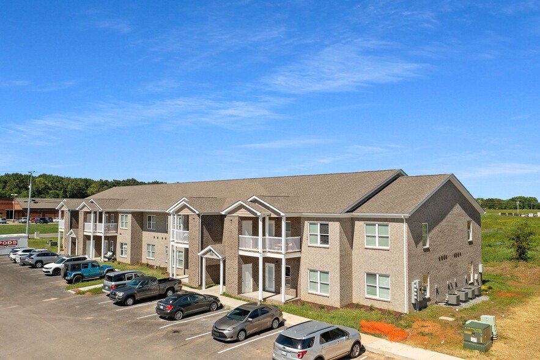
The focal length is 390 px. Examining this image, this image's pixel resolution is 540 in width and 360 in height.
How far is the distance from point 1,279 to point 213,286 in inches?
787

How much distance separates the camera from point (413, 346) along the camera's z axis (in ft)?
59.4

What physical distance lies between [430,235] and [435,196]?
276 centimetres

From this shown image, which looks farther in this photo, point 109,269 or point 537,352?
point 109,269

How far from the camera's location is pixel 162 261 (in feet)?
131

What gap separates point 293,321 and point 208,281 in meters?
11.5

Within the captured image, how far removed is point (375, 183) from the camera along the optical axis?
28.6 meters

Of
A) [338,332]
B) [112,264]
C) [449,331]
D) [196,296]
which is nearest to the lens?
[338,332]

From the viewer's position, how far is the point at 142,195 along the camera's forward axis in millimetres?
48219

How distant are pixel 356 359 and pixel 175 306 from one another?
1071 centimetres

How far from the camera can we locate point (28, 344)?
61.4ft

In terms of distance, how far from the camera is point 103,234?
4447 cm

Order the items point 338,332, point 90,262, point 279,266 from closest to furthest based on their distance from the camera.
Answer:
point 338,332, point 279,266, point 90,262

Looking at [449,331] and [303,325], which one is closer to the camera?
[303,325]

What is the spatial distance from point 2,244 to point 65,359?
42.6m

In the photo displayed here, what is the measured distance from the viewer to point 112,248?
46.3m

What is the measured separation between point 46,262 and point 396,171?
123 ft

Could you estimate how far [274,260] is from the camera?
29.2 metres

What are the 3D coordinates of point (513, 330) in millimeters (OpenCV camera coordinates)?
(12857, 7931, 20625)

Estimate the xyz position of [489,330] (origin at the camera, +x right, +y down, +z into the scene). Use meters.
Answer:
(10.14, 6.93, 18.03)

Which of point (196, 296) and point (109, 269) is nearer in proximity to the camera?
point (196, 296)

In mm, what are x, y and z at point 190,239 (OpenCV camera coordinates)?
(-6611, 4958, 32469)

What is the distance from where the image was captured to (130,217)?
43.4 metres
